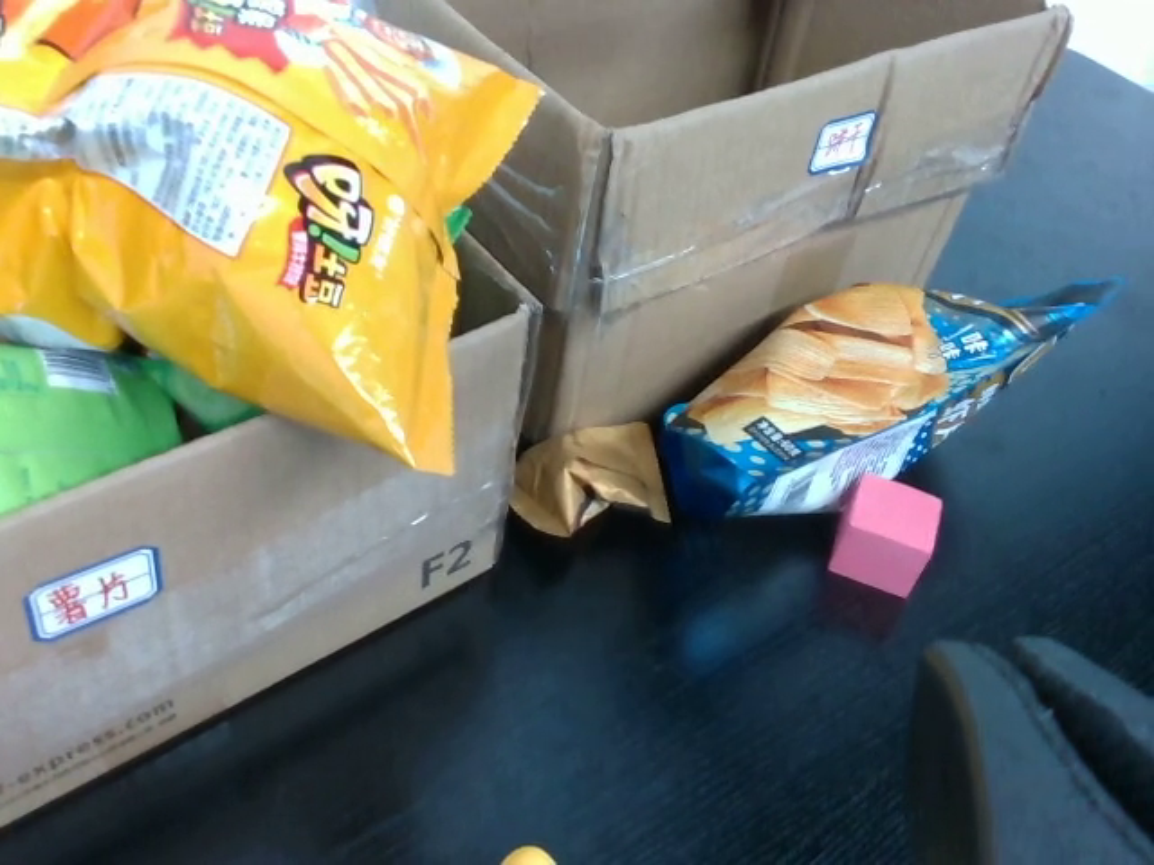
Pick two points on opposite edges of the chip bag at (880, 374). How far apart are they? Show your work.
Actual size ≈ 9.1 cm
Edges: (826, 300), (934, 446)
Size in the image = √((934 - 826)² + (446 - 300)²) = 182 px
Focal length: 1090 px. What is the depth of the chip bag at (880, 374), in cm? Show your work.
Distance = focal length · actual size / size in the image = 1090 · 9.1 / 182 = 54.5 cm
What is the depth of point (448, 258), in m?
0.37
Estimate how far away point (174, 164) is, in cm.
30.4
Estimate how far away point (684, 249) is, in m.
0.48
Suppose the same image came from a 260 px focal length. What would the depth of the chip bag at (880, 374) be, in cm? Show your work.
Distance = focal length · actual size / size in the image = 260 · 9.1 / 182 = 13.0 cm
